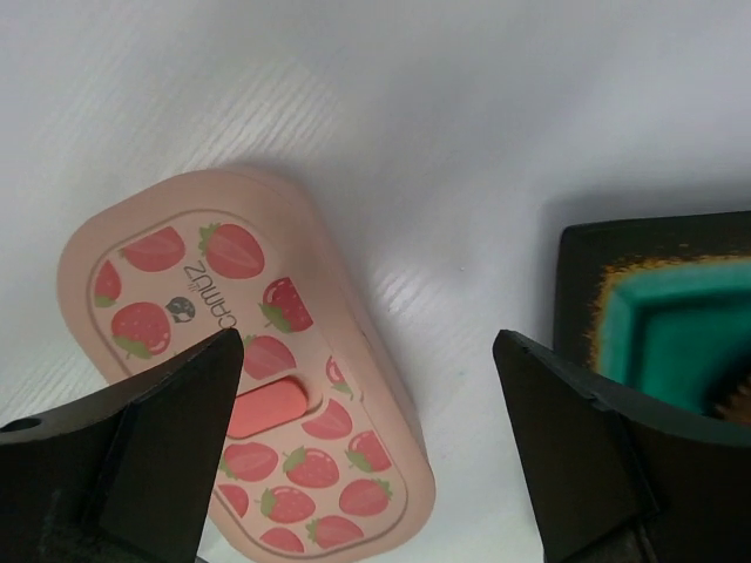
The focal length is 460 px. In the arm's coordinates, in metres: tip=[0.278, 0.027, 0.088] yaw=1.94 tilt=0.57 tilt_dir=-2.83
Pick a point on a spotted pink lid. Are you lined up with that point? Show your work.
Spotted pink lid: pixel (324, 477)
Going straight down, the gripper lands at: (367, 280)
Offset right in the image ≈ -0.019 m
Offset up in the image ≈ -0.075 m
Image right, in the arm's axes = (cos(yaw), sin(yaw)) = (cos(1.94), sin(1.94)) = (-0.361, 0.933)
Image up, in the arm's axes = (-sin(yaw), cos(yaw)) = (-0.933, -0.361)
Move = offset right × image right + offset up × image up = -0.019 × (-0.361, 0.933) + (-0.075) × (-0.933, -0.361) = (0.077, 0.009) m
Target = tip + move = (0.278, 0.027) + (0.077, 0.009) = (0.355, 0.036) m
Length of the move = √(0.077² + 0.009²) = 0.078 m
Lined up (within 0.02 m)? 0.078 ≥ 0.02, so no
